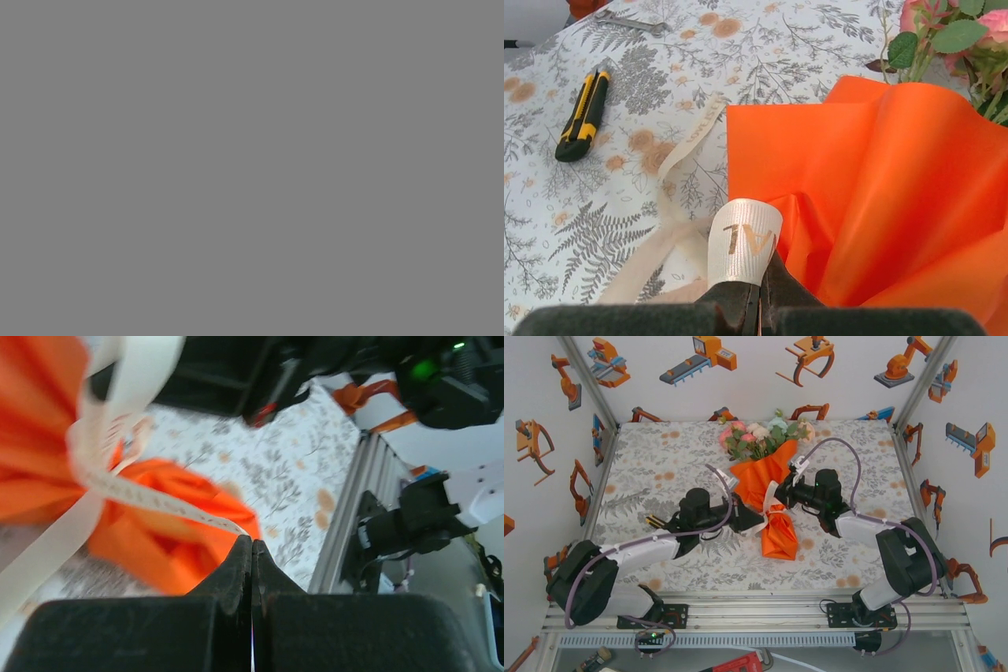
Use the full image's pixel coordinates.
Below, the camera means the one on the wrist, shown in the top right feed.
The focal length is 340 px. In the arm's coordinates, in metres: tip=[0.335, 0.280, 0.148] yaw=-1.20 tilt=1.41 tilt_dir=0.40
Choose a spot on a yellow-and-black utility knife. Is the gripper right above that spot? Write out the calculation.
Yellow-and-black utility knife: at (581, 118)
Going straight down, the gripper lands at: (762, 251)
Gap right in the image ≈ -0.246 m
Gap up in the image ≈ 0.240 m
Image right, in the arm's axes = (cos(yaw), sin(yaw)) = (cos(-1.20), sin(-1.20)) = (0.362, -0.932)
Image up, in the arm's axes = (-sin(yaw), cos(yaw)) = (0.932, 0.362)
Move = gap right × image right + gap up × image up = -0.246 × (0.362, -0.932) + 0.240 × (0.932, 0.362) = (0.135, 0.316) m
Target = tip + move = (0.335, 0.280) + (0.135, 0.316) = (0.470, 0.596) m
Length of the move = √(0.135² + 0.316²) = 0.344 m
Lined up (within 0.02 m)? 0.344 ≥ 0.02, so no
